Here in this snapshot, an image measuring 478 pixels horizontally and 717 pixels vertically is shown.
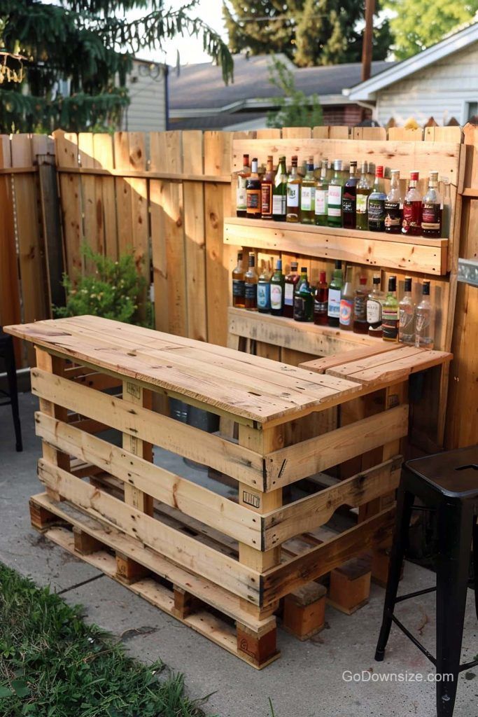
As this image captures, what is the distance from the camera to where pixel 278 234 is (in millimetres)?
4707

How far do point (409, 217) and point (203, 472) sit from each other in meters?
2.47

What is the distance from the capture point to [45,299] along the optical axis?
731 centimetres

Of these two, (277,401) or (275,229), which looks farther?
(275,229)

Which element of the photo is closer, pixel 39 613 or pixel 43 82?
pixel 39 613

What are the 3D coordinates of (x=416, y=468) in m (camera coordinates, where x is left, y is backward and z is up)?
(-0.72, -3.08, -0.45)

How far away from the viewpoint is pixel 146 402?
3.74 meters

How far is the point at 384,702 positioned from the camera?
3.12 m

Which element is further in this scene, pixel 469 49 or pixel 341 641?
pixel 469 49

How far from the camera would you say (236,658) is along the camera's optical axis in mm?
3424

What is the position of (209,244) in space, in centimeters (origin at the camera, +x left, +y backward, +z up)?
(21, -551, 83)

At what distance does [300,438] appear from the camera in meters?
4.73

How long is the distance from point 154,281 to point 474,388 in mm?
2955

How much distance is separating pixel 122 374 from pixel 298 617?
1419 mm

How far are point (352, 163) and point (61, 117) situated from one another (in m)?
10.2

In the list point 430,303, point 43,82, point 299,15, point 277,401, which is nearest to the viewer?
point 277,401

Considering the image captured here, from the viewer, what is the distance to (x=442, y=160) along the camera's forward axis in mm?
3771

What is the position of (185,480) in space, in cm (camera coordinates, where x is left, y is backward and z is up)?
(25, -351, -56)

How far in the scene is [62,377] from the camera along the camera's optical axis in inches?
172

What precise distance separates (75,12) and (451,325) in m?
11.6

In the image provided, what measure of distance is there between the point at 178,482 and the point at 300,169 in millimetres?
2116

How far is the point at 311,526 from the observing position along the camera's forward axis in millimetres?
3449

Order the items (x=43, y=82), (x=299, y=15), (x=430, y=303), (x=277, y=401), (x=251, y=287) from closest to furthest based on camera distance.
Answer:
(x=277, y=401)
(x=430, y=303)
(x=251, y=287)
(x=43, y=82)
(x=299, y=15)
